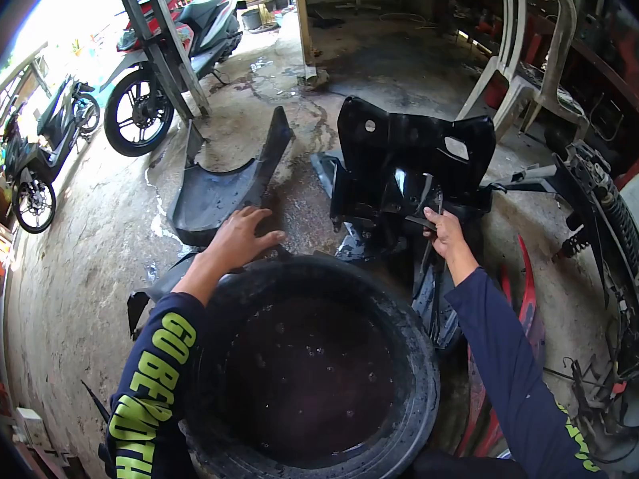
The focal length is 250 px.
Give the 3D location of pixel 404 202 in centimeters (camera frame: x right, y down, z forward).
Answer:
(19.0, -8.4, 52.4)

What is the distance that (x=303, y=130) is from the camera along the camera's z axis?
97.2 centimetres

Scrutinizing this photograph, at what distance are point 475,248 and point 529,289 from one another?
0.729 ft

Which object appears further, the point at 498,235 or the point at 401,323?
the point at 498,235

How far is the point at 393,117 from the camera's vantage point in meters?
0.483

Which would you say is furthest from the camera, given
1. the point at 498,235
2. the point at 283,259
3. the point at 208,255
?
the point at 498,235

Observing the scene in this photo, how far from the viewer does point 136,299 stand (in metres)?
0.505

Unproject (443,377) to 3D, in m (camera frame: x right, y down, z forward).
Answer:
(0.315, 0.355, 0.499)

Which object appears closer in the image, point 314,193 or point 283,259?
point 283,259

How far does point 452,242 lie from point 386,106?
863mm

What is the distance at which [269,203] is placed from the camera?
822mm

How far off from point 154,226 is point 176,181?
0.219 metres

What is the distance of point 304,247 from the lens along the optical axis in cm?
71.6

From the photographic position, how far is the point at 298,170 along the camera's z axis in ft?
2.824

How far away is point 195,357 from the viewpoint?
395 millimetres

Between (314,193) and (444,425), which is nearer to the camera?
(444,425)

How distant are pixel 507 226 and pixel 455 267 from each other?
511 mm

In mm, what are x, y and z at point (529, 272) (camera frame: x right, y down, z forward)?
(629, 94, 533)

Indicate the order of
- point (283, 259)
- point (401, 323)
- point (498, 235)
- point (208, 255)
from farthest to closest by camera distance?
1. point (498, 235)
2. point (283, 259)
3. point (401, 323)
4. point (208, 255)

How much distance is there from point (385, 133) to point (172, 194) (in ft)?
2.770

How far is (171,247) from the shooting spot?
0.772 meters

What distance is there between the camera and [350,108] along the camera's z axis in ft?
1.784

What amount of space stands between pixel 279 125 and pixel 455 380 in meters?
0.980
